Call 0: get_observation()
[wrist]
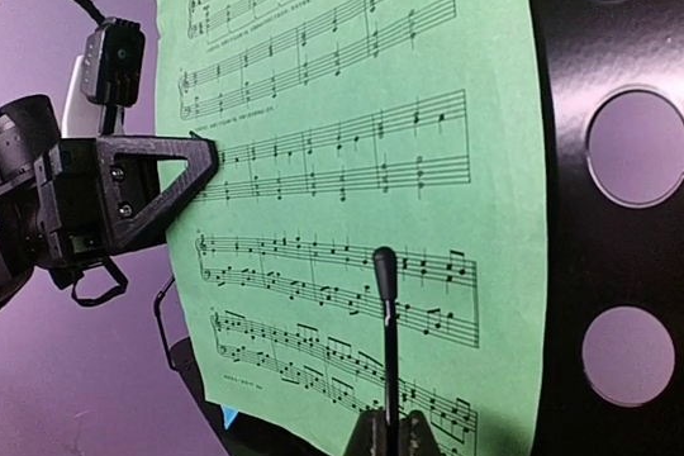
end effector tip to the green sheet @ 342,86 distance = 4 inches
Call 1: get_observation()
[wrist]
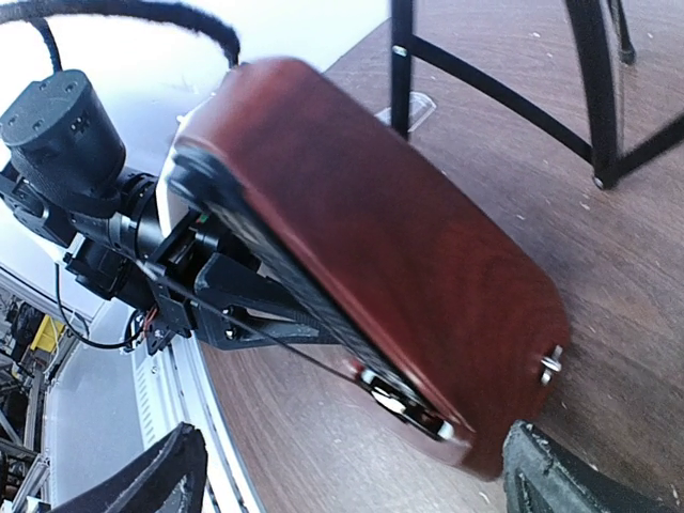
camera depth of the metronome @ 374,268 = 3 inches
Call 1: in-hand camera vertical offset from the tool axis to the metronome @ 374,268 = 2 inches up
